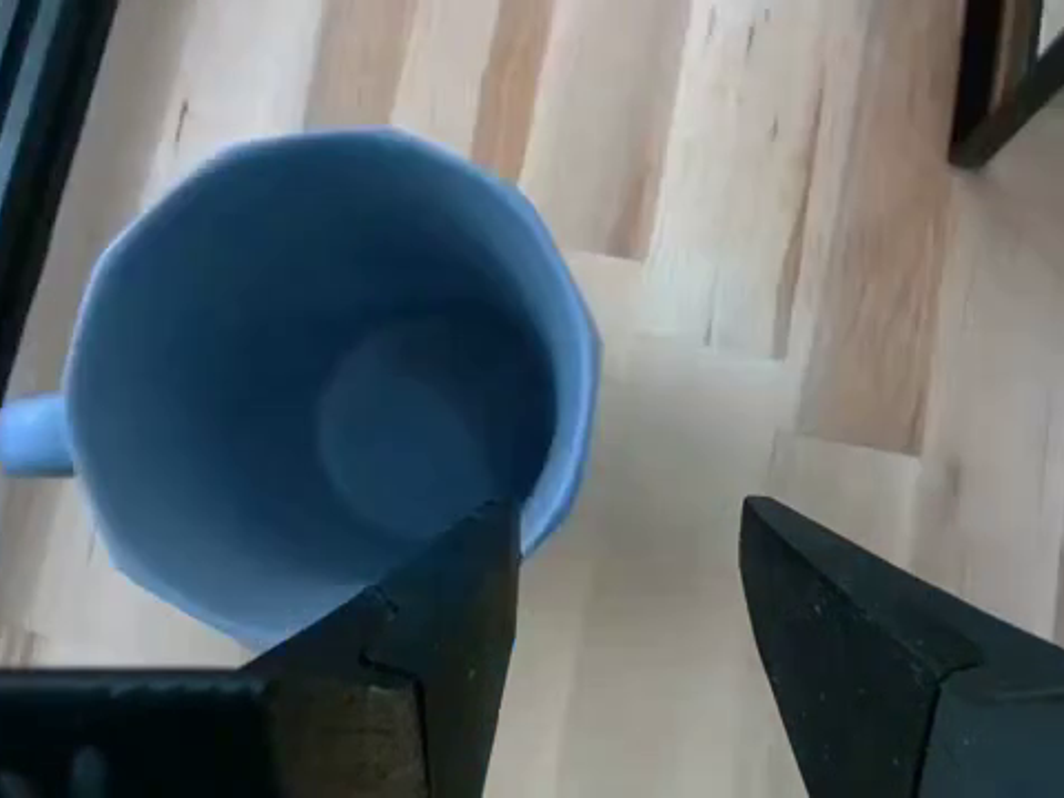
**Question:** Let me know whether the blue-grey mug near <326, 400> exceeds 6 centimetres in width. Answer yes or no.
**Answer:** yes

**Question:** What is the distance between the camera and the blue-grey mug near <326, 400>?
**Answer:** 199 millimetres

